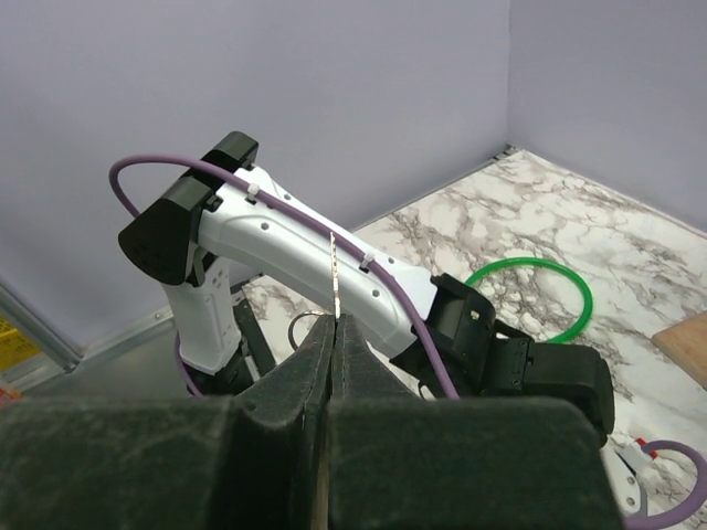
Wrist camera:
Query: Depth estimate for the point at (251, 245), please. Give it in metres.
Result: 0.316 meters
Query: Depth estimate for the point at (17, 294), please. Give it in metres.
Result: 0.699 meters
Query: Depth estimate for the point at (456, 255), please. Give it in metres.
Result: 0.795 meters
Query: Depth estimate for the point at (352, 122), please. Give it in metres.
Result: 0.824 meters
